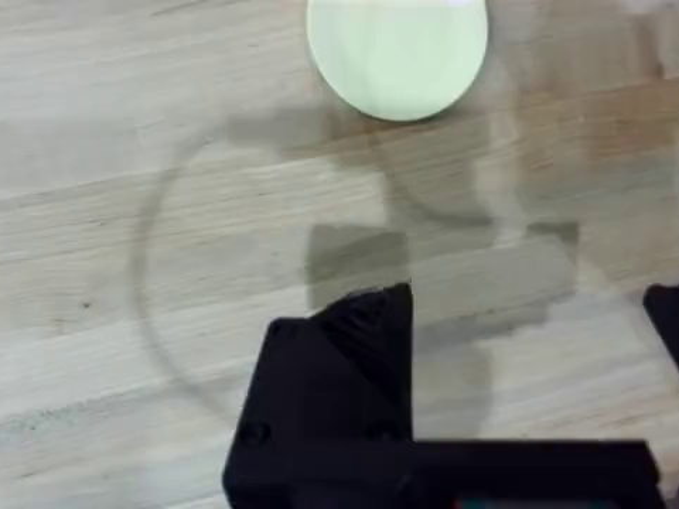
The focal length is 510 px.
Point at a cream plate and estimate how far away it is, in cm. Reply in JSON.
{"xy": [399, 55], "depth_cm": 33.2}
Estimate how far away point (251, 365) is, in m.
0.358
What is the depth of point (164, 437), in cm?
35.9
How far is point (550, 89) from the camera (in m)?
0.353
